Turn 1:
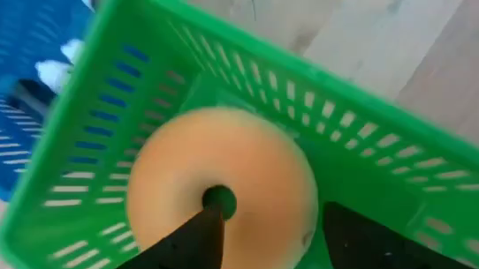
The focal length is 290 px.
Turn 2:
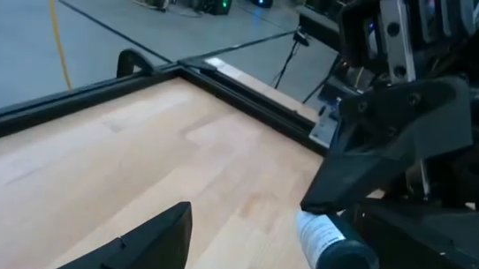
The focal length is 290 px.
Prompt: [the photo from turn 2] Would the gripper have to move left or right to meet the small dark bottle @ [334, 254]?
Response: right

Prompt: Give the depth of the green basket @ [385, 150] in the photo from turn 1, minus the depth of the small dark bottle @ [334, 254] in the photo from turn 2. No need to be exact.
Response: 24 millimetres

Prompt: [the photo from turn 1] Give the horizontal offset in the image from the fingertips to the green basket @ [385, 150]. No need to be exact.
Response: right 40 millimetres

